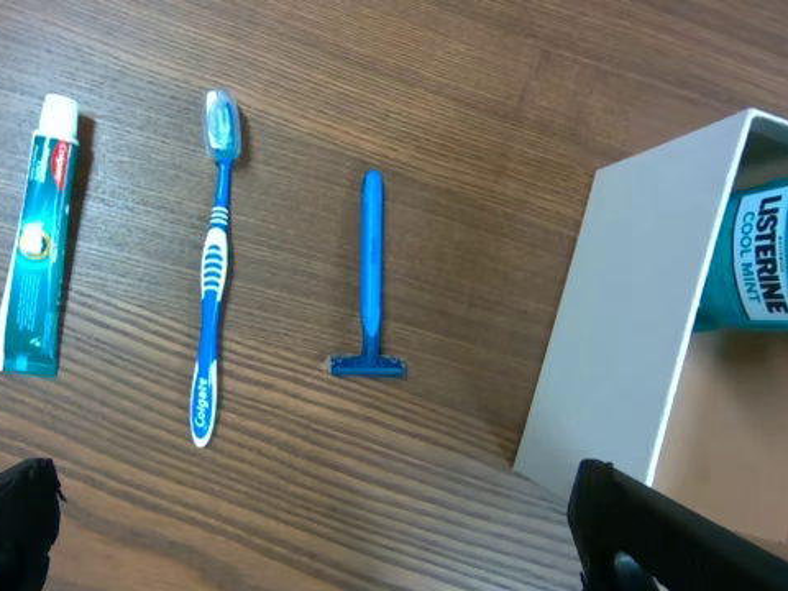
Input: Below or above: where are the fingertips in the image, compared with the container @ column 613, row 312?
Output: The fingertips appear below the container @ column 613, row 312 in the image.
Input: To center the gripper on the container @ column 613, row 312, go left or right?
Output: My answer: right.
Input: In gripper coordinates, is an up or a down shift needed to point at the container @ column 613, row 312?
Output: The gripper should go down.
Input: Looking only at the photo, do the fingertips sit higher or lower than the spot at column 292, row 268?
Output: The fingertips are lower in the photo.
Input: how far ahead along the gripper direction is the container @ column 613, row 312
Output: About 15.9 centimetres, forward only.
